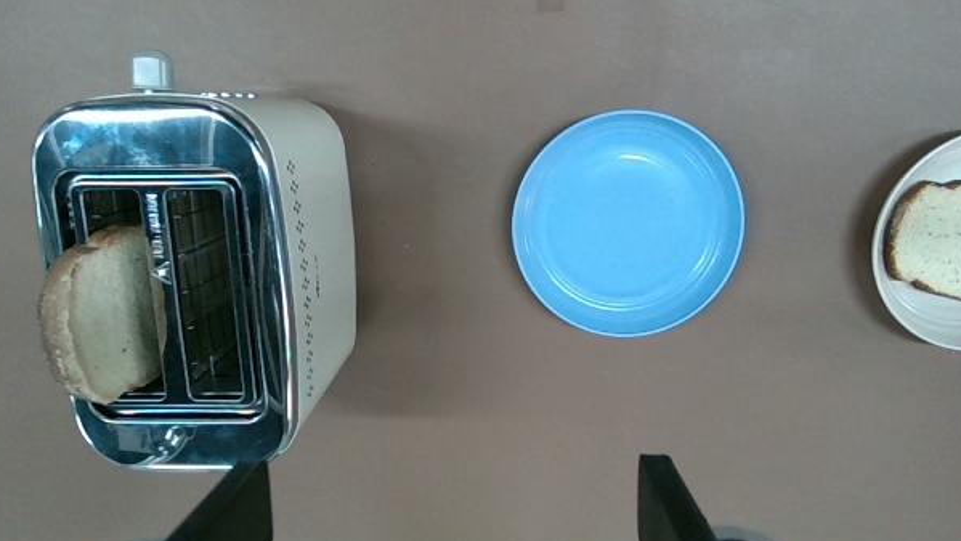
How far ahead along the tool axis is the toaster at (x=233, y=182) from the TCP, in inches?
Along the tool axis, the toaster at (x=233, y=182) sits beyond the tool tip by 8.4 in.

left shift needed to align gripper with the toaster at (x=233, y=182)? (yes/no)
Yes.

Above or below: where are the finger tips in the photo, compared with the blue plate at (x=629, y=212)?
In the photo, the finger tips are below the blue plate at (x=629, y=212).

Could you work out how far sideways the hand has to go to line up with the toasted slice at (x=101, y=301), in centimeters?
Compared with the fingertips, the toasted slice at (x=101, y=301) sits off to the side by 22.6 cm left.

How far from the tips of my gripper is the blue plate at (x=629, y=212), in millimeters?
Measured from the fingertips, the blue plate at (x=629, y=212) is 410 mm away.

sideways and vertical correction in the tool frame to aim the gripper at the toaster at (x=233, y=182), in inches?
Aligning the claw with the toaster at (x=233, y=182) in the gripper's frame takes 5.8 in left and 3.0 in up.

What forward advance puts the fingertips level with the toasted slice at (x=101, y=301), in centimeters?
The forward offset of the toasted slice at (x=101, y=301) from the gripper's fingertips along the gripper's axis is 20.4 cm.

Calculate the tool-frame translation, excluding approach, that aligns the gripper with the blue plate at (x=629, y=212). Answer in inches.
The sideways and vertical offset from the gripper's axis to the blue plate at (x=629, y=212) is 4.9 in right and 1.9 in up.

